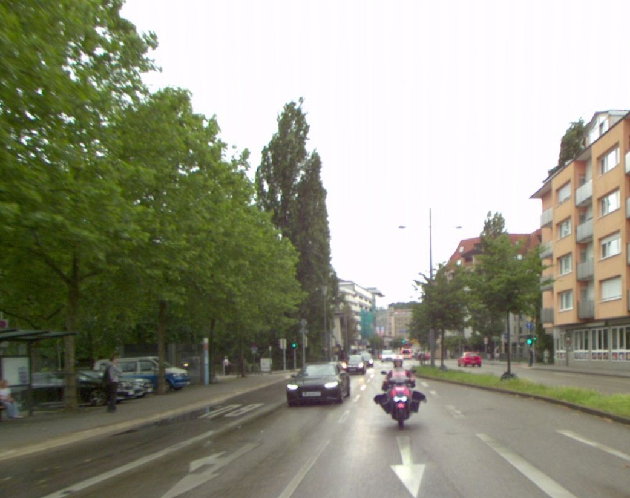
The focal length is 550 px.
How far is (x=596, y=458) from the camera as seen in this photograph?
291 inches

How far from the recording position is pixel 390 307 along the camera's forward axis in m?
60.5

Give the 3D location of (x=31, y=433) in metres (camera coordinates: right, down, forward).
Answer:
(-7.22, 4.79, 14.41)

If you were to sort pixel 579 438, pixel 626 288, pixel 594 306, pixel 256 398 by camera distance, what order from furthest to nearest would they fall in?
pixel 594 306
pixel 626 288
pixel 256 398
pixel 579 438

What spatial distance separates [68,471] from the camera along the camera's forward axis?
370 inches

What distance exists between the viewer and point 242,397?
25052 mm

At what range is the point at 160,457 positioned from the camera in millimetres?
10207

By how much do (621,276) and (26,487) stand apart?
118 ft

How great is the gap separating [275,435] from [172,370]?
18051 mm

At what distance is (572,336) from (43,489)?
43807mm

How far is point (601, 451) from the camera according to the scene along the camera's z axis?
7801mm

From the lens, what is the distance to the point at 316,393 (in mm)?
18293

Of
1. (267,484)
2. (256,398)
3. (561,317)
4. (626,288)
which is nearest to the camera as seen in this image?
(267,484)

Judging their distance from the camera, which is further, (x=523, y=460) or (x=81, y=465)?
(x=81, y=465)

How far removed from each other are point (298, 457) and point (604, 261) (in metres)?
33.9

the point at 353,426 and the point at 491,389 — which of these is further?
the point at 491,389

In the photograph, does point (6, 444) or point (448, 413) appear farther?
point (448, 413)

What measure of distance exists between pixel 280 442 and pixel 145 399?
1555cm

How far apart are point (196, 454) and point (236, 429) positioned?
144 inches

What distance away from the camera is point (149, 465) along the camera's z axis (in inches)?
373

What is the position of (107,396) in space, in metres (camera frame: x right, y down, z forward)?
(-6.86, 4.98, 18.76)

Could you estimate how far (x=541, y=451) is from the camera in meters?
8.27

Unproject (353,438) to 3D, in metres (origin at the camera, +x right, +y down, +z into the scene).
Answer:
(0.83, 3.99, 11.16)
